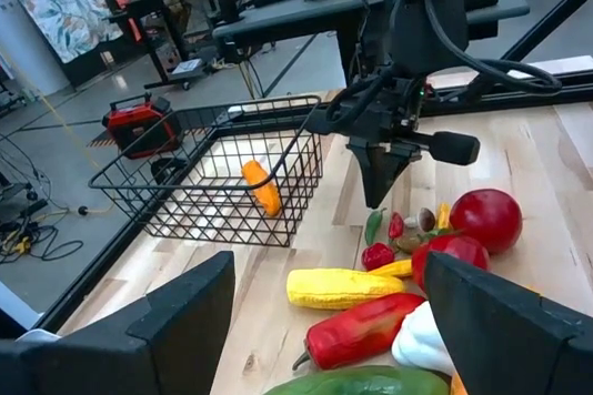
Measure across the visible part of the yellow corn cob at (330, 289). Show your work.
Real size: about 11.7 cm
Endpoints: (287, 289), (404, 289)
Size in the image = 404 - 287 = 117 px
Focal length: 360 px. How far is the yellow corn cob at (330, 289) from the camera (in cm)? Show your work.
Depth = focal length * real size / size in the image = 360 * 11.7 / 117 = 36.0 cm
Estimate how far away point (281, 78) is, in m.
3.43
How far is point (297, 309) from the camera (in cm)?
38.7
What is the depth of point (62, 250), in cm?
217.9
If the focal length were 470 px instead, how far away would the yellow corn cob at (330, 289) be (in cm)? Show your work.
Depth = focal length * real size / size in the image = 470 * 11.7 / 117 = 47.0 cm
